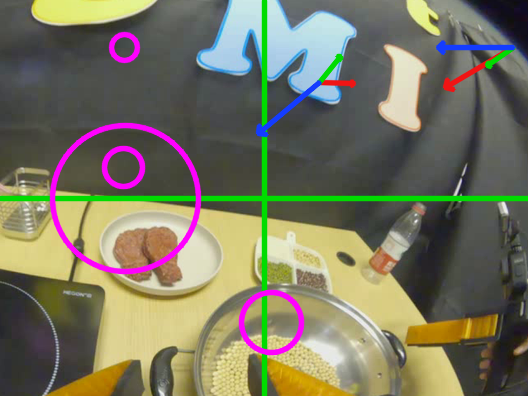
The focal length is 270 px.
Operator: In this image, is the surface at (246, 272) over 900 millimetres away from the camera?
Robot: No.
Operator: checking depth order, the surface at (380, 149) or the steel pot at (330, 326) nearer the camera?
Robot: I'd say the steel pot at (330, 326).
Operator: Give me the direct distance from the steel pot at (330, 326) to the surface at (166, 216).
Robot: Approximately 381 millimetres.
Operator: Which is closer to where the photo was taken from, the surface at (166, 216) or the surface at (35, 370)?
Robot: Going with the surface at (35, 370).
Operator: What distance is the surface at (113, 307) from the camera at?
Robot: Depth: 288 millimetres.
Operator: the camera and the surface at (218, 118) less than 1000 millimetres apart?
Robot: Yes.
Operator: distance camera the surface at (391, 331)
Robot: I'd say 460 millimetres.
